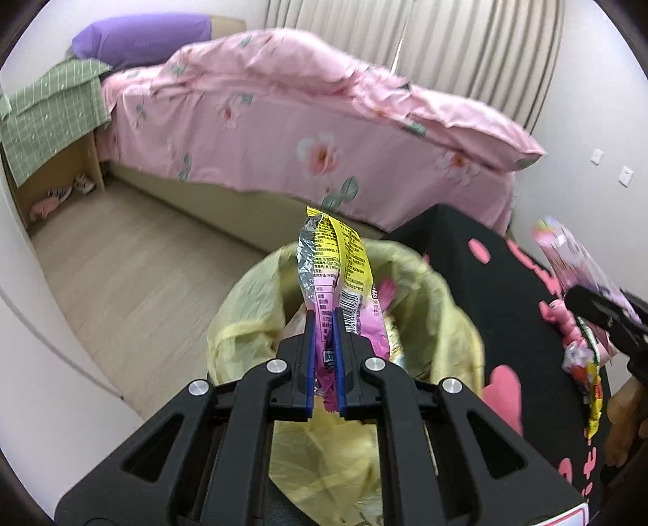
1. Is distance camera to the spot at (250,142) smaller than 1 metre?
Yes
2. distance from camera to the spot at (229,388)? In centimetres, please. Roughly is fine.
Around 7 centimetres
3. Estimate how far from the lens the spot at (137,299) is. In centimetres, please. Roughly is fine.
Around 67 centimetres
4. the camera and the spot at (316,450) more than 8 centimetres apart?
Yes
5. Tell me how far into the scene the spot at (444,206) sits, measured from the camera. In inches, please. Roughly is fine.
Around 15 inches
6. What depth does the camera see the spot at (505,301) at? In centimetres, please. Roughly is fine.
Around 24 centimetres
